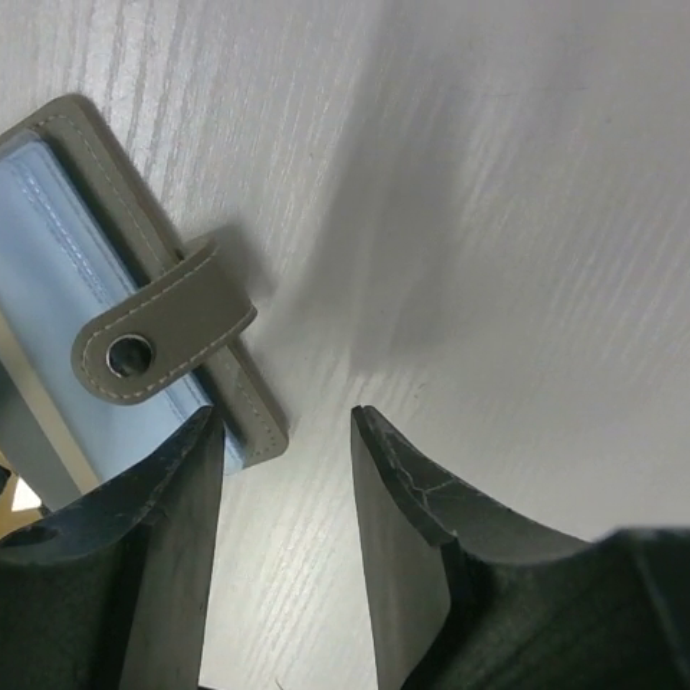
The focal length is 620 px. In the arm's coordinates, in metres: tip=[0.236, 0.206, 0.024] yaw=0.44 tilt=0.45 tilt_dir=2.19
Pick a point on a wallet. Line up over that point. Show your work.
Wallet: at (122, 309)
Going straight down, the gripper lands at: (291, 379)
Gap right in the image ≈ -0.033 m
Gap up in the image ≈ 0.030 m
Image right, in the arm's axes = (cos(yaw), sin(yaw)) = (cos(0.44), sin(0.44)) = (0.905, 0.426)
Image up, in the arm's axes = (-sin(yaw), cos(yaw)) = (-0.426, 0.905)
Move = gap right · image right + gap up · image up = -0.033 · (0.905, 0.426) + 0.030 · (-0.426, 0.905) = (-0.043, 0.013) m
New position = tip + move = (0.236, 0.206) + (-0.043, 0.013) = (0.193, 0.219) m
Length of the move = √((-0.043)² + 0.013²) = 0.045 m
Lined up already (within 0.02 m)? 0.045 ≥ 0.02, so no
